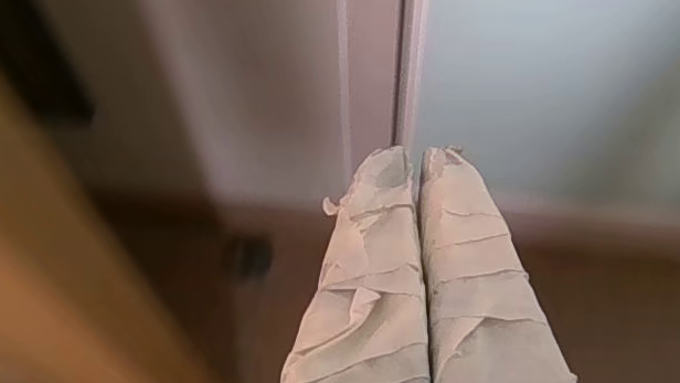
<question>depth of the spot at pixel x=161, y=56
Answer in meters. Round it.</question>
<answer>0.66 meters</answer>
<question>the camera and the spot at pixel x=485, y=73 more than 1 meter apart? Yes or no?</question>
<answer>no</answer>
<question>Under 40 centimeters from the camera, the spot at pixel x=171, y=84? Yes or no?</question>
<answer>no</answer>
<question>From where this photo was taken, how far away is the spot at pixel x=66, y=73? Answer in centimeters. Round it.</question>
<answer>68 centimeters</answer>
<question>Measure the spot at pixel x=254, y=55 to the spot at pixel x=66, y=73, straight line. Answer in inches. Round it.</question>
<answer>7 inches</answer>
